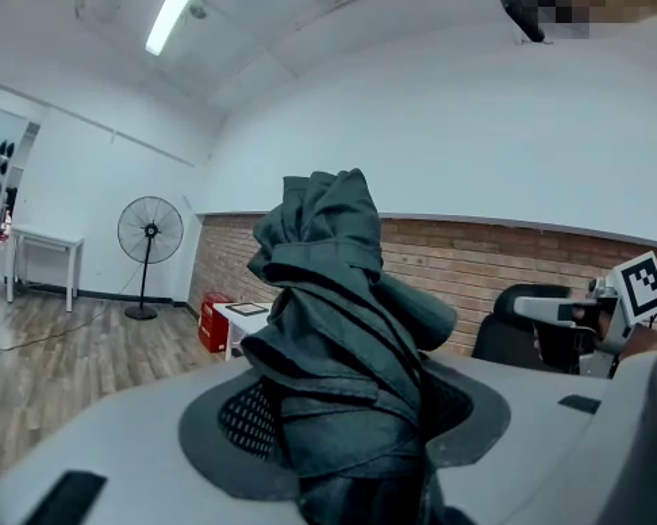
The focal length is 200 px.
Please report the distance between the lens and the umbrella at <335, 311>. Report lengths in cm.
8.6

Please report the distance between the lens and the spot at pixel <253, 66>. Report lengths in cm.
170.7

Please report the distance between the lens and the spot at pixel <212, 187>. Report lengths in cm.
238.8

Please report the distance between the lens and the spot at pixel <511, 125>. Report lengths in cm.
68.5

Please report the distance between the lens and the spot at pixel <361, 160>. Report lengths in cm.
116.5

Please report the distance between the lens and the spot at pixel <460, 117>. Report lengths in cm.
84.2

